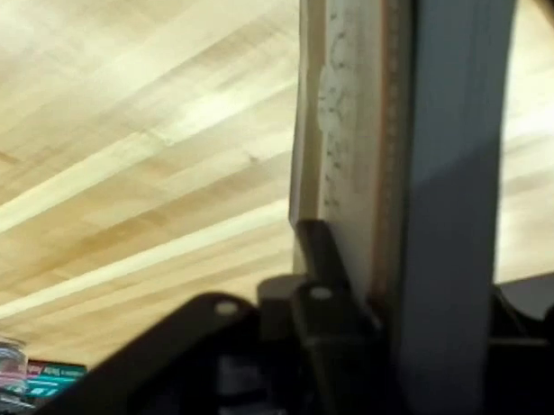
Measured from the camera, the thick book at 459,103 is 93 mm away.
The front-to-back separation from point 469,29 back to point 170,317 is 26 mm.
In this image, the depth of point 13,233 is roughly 518 mm.
Measured point to point, the thick book at 459,103 and point 170,317 are 61 mm apart.
The depth at point 171,74 is 339 mm.
